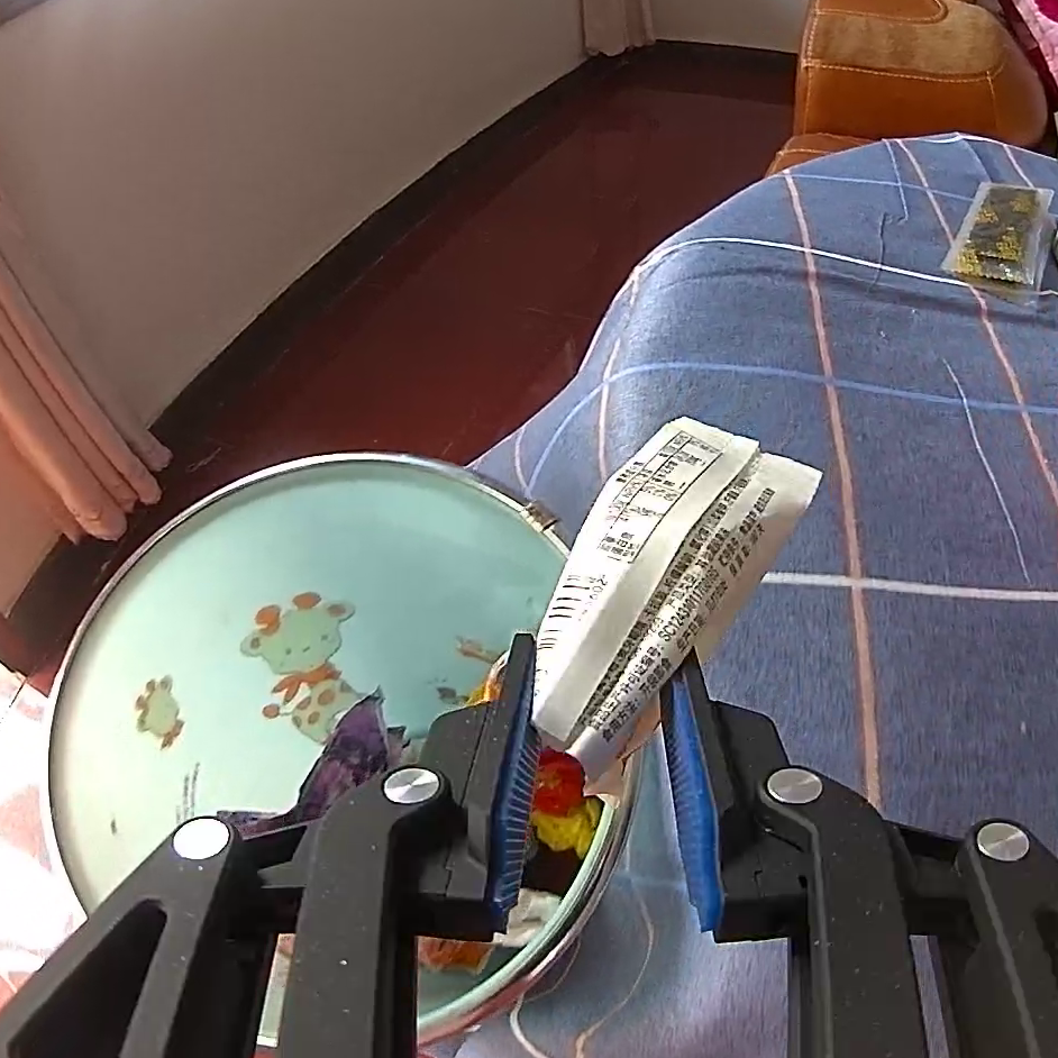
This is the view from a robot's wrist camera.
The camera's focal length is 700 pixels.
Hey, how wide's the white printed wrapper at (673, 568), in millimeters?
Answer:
31 mm.
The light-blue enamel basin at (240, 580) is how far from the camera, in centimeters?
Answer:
27.7 cm.
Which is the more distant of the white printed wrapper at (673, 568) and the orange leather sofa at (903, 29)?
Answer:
The orange leather sofa.
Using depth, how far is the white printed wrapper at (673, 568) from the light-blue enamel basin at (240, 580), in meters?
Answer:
0.238 m.
